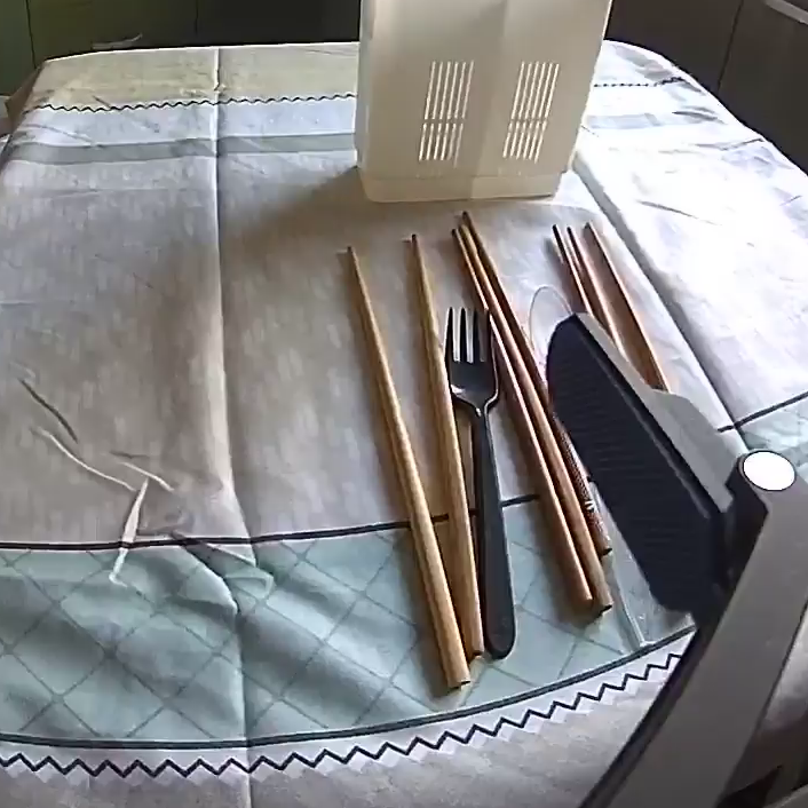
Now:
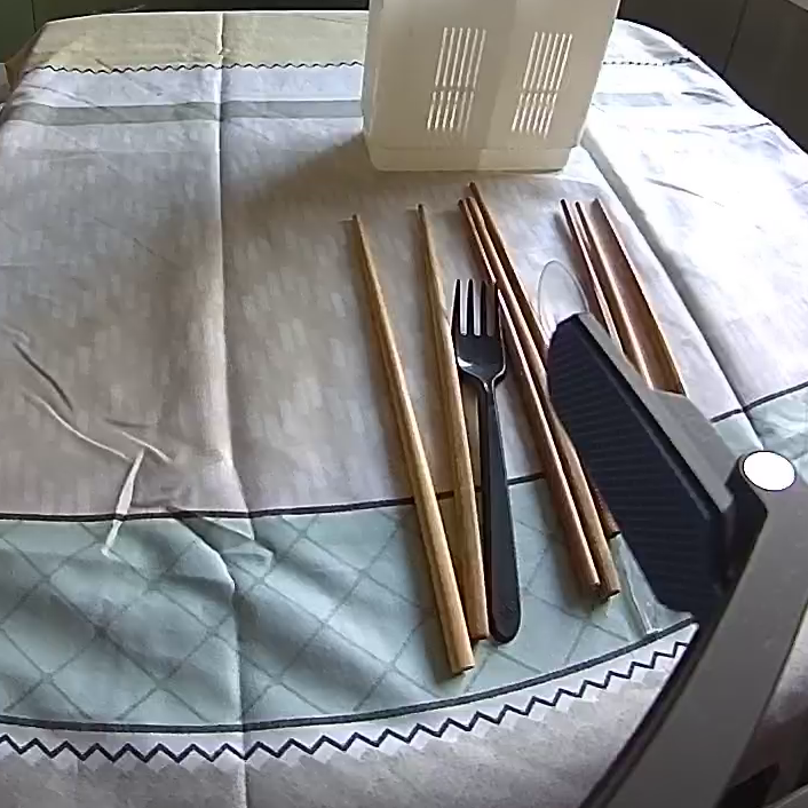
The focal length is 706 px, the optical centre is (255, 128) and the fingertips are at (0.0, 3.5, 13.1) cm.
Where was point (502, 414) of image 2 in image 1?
[496, 438]
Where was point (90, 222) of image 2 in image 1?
[92, 259]
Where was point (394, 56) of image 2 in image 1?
[384, 90]
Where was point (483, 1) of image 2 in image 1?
[470, 34]
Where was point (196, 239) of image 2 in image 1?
[195, 275]
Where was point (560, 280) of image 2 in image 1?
[551, 305]
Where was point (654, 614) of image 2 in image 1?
[647, 626]
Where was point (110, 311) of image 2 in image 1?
[112, 346]
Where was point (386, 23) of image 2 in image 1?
[375, 58]
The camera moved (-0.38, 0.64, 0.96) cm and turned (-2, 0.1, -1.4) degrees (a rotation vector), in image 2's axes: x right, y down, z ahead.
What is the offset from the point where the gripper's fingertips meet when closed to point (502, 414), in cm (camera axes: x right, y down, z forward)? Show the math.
In image 1: (496, 438)
Lens distortion: large, but it mostly cancels out here
Corrected for the turn = (496, 438) rotated by (2, -0.1, 1.4) degrees = (484, 415)
Parallax in x = 484 − 502 = -18 px
Pixels from centre = 484 − 255 = 229 px
Depth = (focal length × move right − pixels from centre × move ahead) / parallax = (706 × (-0.38) − 229 × 0.96) / (-18) = (-268.28 − 219.84) / (-18) = -488.12 / (-18) = 27.1 cm
Right of the camera ≈ 10.6 cm
Down from the camera ≈ 12.3 cm
Offset = (right, down, depth) − fingertips = (10.6, 12.3, 27.1) − (0.0, 3.5, 13.1) = (10.6, 8.8, 14.0) cm
Between the fingers? no
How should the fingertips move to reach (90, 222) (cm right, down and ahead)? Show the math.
In image 1: (92, 259)
Lens distortion: small
Corrected for the turn = (92, 259) rotated by (2, -0.1, 1.4) degrees = (89, 230)
Parallax in y = 230 − 222 = 8 px, too small to triangulate
Depth by eye ≈ 36.4 cm
Right of the camera ≈ -8.7 cm
Down from the camera ≈ 5.0 cm
Offset = (right, down, depth) − fingertips = (-8.7, 5.0, 36.4) − (0.0, 3.5, 13.1) = (-8.7, 1.5, 23.3) cm
Between the fingers? no
